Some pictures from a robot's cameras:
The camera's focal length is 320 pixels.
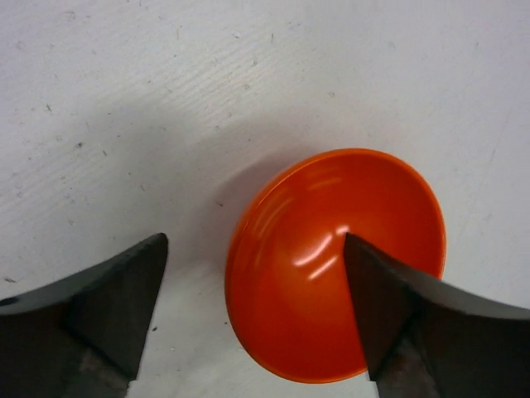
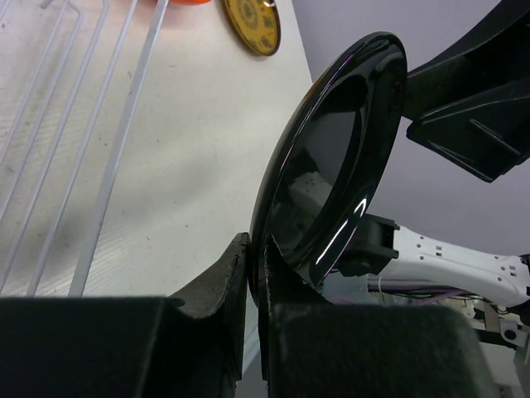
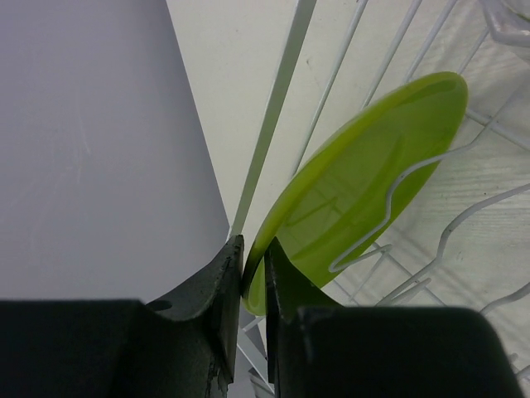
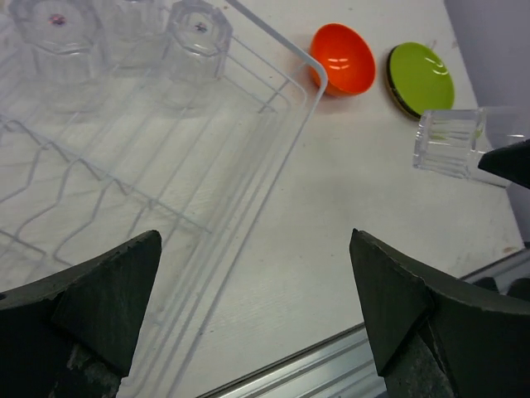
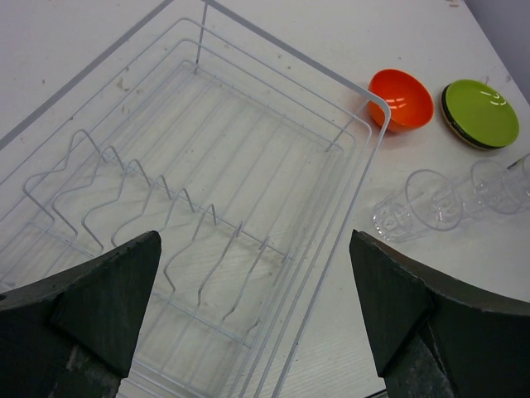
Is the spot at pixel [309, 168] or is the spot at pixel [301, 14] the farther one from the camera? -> Probably the spot at pixel [301, 14].
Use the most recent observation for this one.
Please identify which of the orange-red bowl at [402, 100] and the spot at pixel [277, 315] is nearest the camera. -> It looks like the spot at pixel [277, 315] is nearer.
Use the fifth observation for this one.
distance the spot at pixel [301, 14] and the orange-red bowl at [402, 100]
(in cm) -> Just about 25.3 cm.
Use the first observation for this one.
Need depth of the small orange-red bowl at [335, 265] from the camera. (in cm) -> It's 18.8 cm away.
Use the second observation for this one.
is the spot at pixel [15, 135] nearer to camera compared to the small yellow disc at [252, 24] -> yes
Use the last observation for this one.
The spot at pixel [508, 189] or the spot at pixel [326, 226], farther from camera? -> I think the spot at pixel [508, 189].
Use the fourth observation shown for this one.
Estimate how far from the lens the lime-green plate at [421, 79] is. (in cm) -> Its depth is about 60.0 cm.
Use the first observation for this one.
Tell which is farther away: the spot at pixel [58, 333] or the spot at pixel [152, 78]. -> The spot at pixel [152, 78] is more distant.
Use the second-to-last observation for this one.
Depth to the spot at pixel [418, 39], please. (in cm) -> Approximately 64.1 cm.
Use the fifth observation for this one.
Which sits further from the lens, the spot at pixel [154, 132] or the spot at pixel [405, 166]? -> That's the spot at pixel [405, 166].
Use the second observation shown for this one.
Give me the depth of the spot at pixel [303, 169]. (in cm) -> It's about 17.9 cm away.
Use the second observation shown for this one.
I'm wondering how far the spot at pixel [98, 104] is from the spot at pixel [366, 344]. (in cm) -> It's about 30.8 cm.
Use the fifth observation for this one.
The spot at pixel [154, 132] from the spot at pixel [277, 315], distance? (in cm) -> Close to 28.6 cm.
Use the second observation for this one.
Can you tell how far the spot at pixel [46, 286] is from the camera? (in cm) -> Maybe 23.5 cm.
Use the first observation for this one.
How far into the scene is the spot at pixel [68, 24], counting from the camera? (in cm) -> About 14.0 cm from the camera.
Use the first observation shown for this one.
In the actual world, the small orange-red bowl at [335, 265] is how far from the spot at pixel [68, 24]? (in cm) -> They're about 17.8 cm apart.
